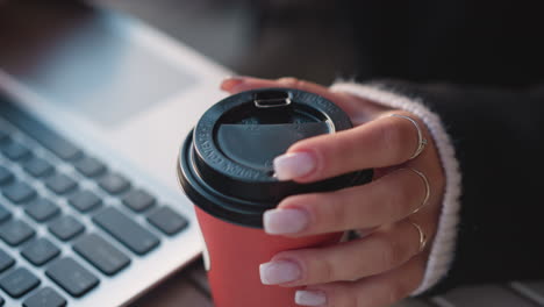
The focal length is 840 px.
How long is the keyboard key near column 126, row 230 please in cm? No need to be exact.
I'd guess 3 cm.
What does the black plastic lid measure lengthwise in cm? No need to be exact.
About 8 cm.
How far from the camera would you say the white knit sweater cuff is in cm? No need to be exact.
About 43 cm.
